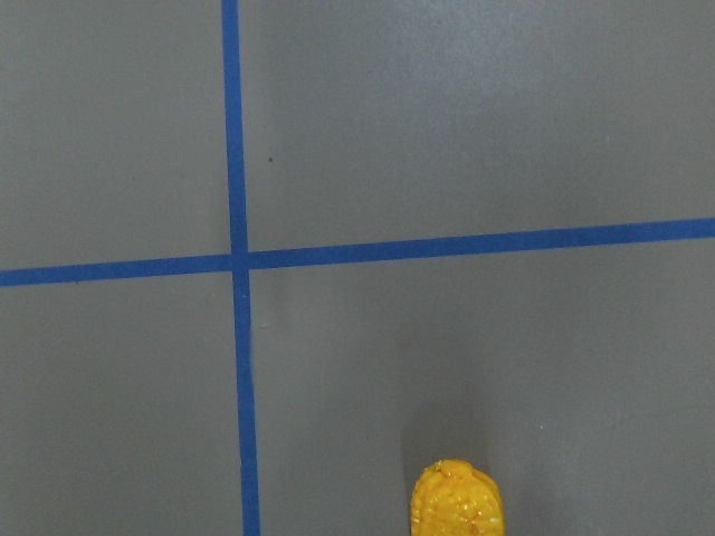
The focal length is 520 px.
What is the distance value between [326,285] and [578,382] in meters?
0.140

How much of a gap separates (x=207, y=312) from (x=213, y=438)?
71 millimetres

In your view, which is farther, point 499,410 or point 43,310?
point 43,310

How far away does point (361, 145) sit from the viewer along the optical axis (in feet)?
0.920

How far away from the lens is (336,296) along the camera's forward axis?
0.923 feet

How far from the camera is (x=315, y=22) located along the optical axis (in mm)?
285

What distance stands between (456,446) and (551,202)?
0.136 meters

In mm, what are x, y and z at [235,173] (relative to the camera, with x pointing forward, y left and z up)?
(290, 69, 52)

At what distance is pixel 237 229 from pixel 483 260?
0.446 feet

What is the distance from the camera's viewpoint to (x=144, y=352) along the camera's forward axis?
296mm

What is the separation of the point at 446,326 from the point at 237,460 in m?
0.138

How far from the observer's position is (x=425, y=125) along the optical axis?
276mm

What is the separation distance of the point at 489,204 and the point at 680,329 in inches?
4.45

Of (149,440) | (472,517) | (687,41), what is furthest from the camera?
(149,440)

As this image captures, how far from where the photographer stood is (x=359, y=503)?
278 mm

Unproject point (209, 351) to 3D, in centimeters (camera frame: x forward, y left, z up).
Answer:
(29.1, 8.4, -4.8)

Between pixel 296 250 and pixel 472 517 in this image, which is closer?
pixel 472 517

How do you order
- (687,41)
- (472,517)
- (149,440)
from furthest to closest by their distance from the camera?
(149,440) > (687,41) > (472,517)

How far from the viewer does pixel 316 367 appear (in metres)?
0.282

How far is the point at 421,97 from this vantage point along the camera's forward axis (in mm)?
276

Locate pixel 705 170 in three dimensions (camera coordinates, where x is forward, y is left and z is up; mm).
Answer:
(256, -173, 48)

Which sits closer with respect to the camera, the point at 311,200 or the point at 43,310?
the point at 311,200

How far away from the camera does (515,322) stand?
26.8 centimetres
